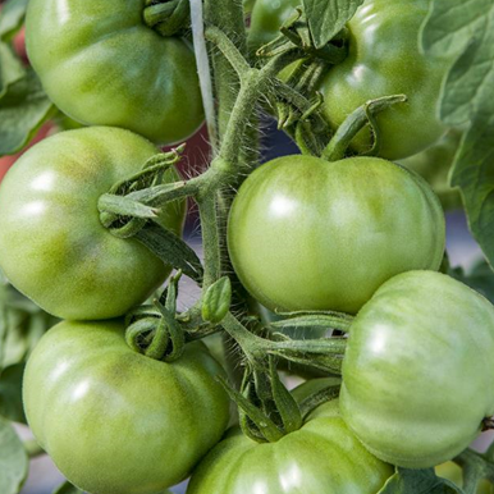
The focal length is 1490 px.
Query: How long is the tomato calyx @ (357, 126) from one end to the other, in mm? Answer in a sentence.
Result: In real life, the tomato calyx @ (357, 126) is about 33 mm long.
